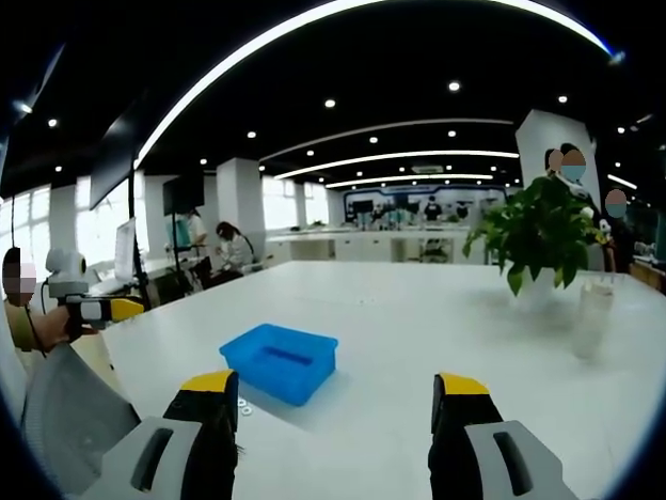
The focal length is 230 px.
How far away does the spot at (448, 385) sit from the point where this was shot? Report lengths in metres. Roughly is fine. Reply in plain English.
From the viewpoint of this photo, the spot at (448, 385) is 0.11 metres away.
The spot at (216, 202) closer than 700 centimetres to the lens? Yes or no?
Yes
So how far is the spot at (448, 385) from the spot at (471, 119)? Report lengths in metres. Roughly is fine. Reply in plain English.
Going straight from the spot at (448, 385) to the spot at (471, 119) covers 4.12 metres.
